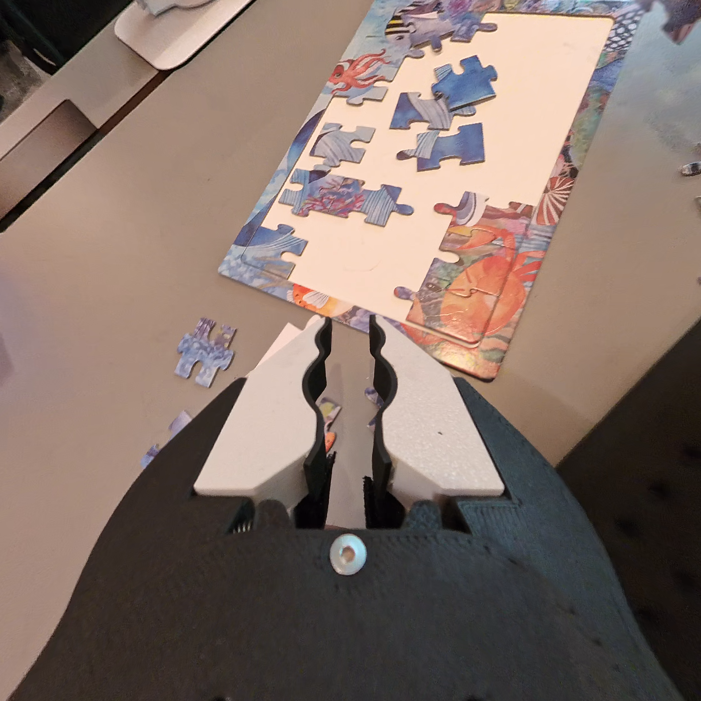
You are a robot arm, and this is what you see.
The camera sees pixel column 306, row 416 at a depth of 0.08 metres.
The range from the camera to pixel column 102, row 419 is 0.22 metres.
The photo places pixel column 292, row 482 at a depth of 0.07 metres.
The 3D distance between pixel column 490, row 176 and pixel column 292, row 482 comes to 0.23 metres.
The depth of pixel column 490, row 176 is 0.20 metres.
